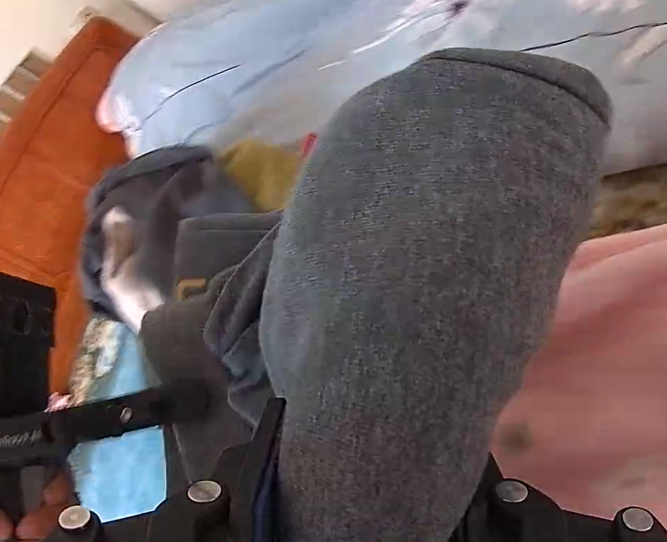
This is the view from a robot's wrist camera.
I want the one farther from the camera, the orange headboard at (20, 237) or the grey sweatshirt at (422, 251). the orange headboard
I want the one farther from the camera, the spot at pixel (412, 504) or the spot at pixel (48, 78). the spot at pixel (48, 78)
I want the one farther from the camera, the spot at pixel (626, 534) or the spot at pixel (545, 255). the spot at pixel (545, 255)
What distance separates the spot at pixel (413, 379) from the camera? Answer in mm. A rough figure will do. 77 millimeters
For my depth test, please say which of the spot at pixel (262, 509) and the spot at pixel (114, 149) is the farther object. the spot at pixel (114, 149)
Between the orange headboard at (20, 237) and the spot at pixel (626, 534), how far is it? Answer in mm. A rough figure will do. 1737 millimeters
